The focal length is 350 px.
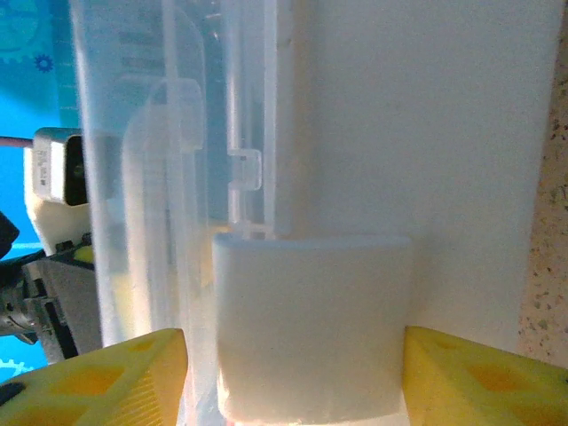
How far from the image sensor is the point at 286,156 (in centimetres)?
8.5

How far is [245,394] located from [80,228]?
0.18m

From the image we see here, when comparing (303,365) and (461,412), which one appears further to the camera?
(303,365)

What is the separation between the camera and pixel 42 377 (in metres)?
0.07

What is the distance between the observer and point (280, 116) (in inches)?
3.28

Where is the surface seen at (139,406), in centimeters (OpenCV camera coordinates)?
(-2.8, 3.7, 6.6)

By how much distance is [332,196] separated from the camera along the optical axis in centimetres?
8.6

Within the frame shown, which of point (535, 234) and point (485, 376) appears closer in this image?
point (485, 376)

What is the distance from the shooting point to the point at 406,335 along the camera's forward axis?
8.6 centimetres

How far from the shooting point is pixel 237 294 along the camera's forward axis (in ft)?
0.27

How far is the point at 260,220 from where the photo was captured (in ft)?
0.29

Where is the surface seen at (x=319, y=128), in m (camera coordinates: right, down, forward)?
(0.008, -0.021, 0.083)

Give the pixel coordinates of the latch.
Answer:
(252, 169)

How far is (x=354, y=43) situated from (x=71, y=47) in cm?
71.6

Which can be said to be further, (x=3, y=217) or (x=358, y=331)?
(x=3, y=217)

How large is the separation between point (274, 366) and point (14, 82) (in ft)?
2.50

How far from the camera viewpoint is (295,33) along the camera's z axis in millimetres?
80

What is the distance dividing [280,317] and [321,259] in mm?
17
